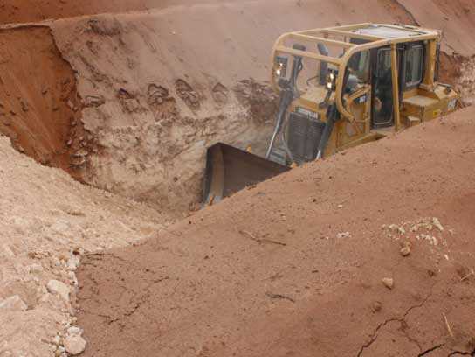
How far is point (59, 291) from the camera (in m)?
4.047
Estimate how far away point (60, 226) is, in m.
5.418
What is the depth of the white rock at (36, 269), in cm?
410.5
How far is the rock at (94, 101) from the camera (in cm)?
909.4
